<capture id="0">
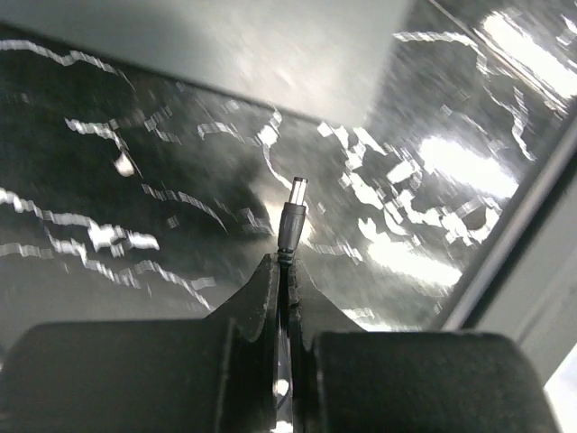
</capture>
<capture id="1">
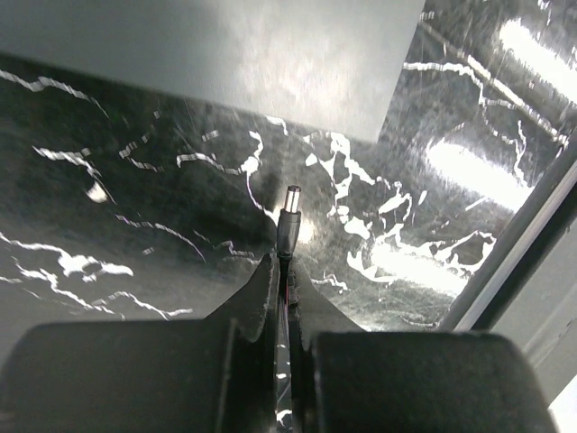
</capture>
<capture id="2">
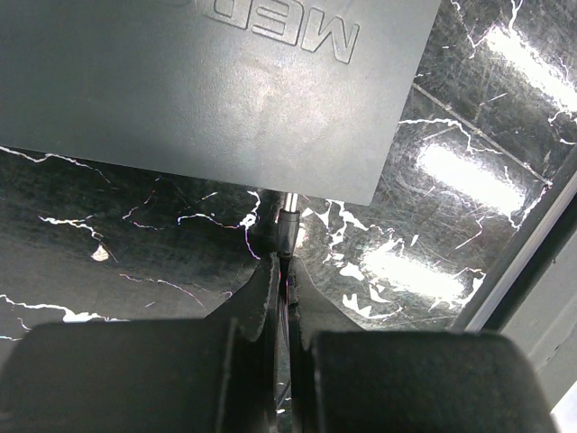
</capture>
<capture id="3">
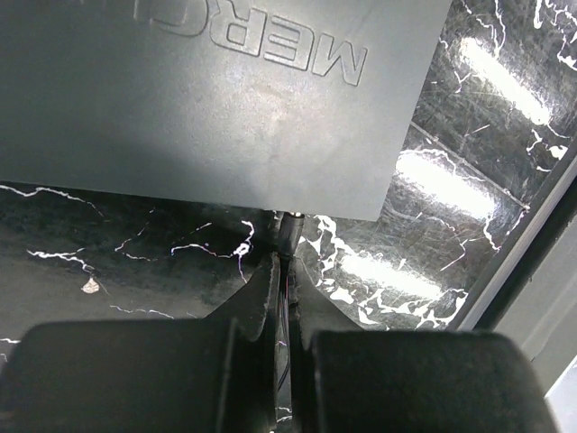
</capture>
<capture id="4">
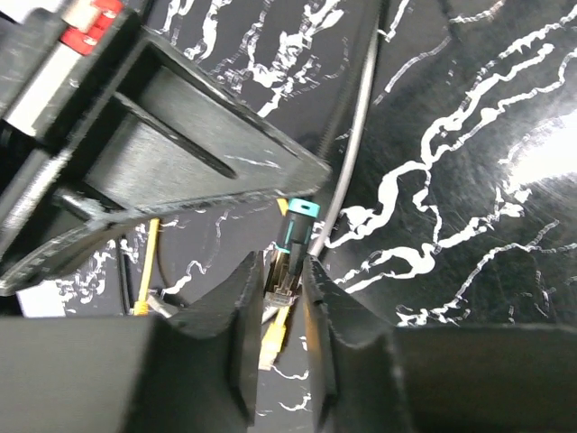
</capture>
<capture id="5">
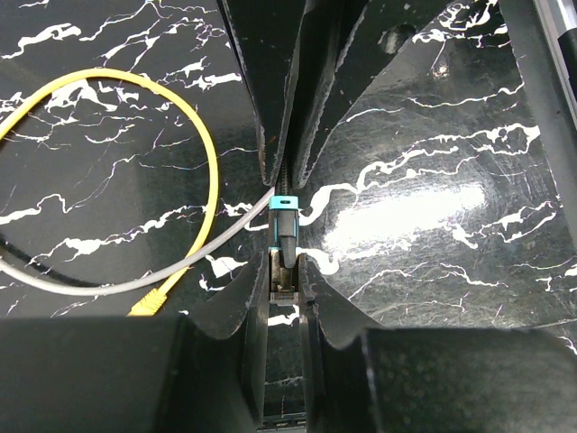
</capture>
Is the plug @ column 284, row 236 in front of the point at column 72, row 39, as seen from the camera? Yes.
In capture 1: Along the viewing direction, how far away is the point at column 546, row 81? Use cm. About 16 centimetres.
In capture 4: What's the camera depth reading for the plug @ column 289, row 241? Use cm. About 14 centimetres.
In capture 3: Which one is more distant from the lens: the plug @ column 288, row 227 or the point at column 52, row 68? The plug @ column 288, row 227.
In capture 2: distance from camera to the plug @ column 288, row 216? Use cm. About 14 centimetres.
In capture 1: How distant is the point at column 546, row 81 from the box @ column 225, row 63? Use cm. About 15 centimetres.
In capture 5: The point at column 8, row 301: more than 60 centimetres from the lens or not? No.
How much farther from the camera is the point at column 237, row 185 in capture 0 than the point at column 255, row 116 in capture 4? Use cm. 2 centimetres.
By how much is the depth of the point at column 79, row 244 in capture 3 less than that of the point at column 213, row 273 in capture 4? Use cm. 21 centimetres.
